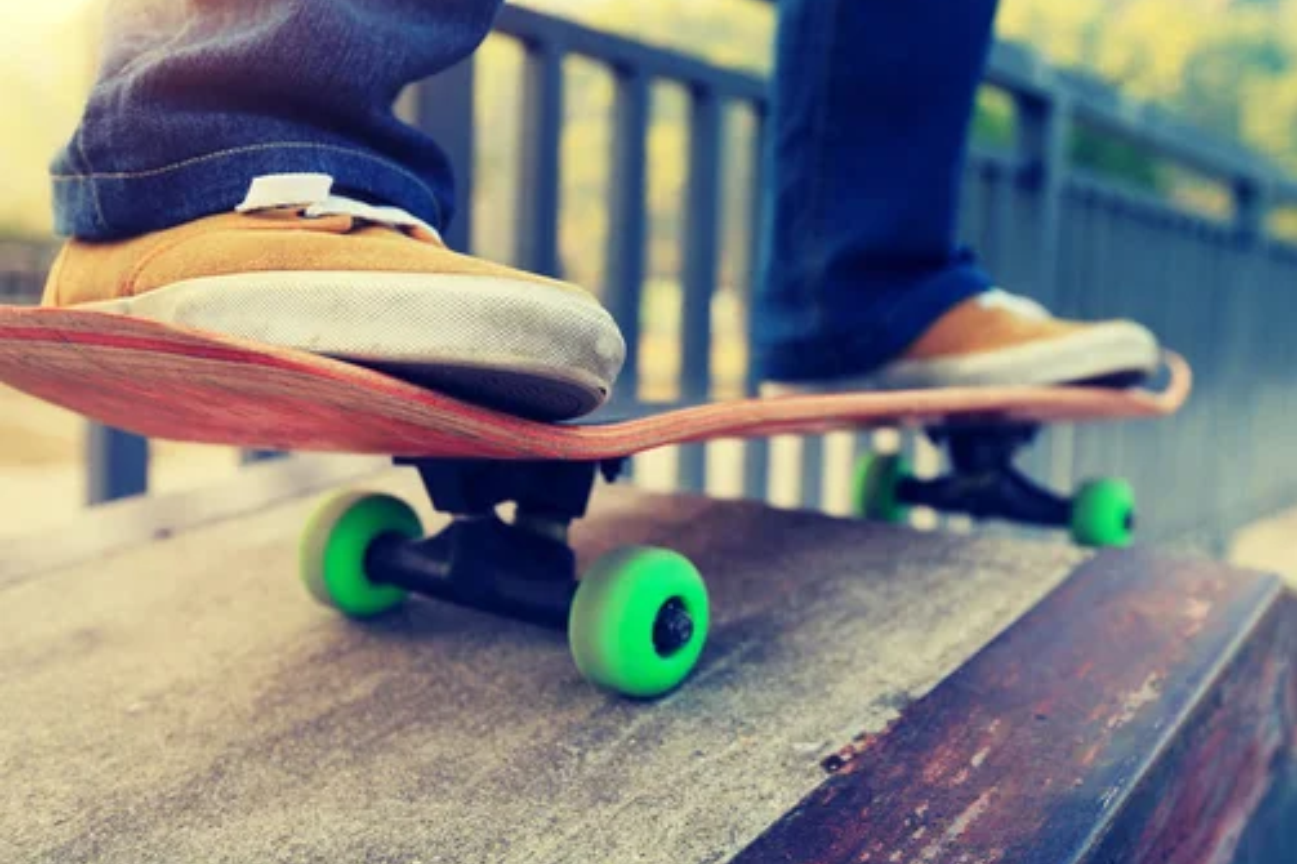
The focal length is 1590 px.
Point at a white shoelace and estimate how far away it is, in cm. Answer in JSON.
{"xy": [323, 202], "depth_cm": 68.6}
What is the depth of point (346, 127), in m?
0.718
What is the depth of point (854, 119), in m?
0.989
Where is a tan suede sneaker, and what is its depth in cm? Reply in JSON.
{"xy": [359, 300], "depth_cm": 64.8}
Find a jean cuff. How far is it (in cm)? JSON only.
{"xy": [225, 189], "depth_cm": 68.8}
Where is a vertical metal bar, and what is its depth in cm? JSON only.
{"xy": [700, 266], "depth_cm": 140.7}
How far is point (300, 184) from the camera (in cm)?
68.6
